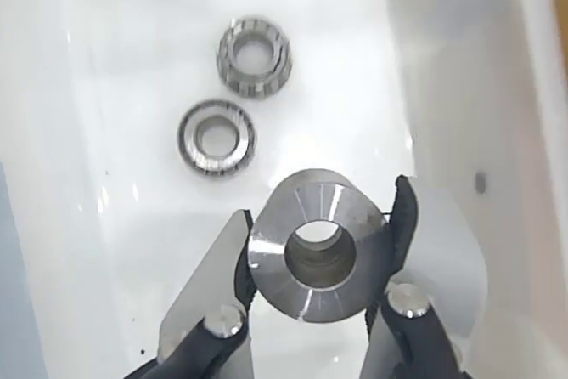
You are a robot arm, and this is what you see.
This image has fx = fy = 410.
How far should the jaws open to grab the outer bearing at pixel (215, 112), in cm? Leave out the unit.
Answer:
3.7
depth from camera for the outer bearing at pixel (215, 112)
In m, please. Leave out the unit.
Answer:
0.197
